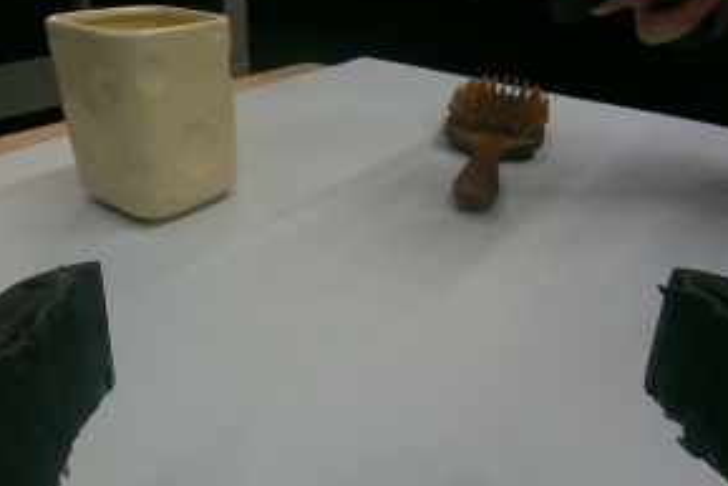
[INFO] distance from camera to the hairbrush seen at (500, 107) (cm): 46
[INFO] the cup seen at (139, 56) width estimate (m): 0.10
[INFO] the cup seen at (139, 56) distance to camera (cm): 28
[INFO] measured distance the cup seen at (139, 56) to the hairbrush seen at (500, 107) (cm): 30
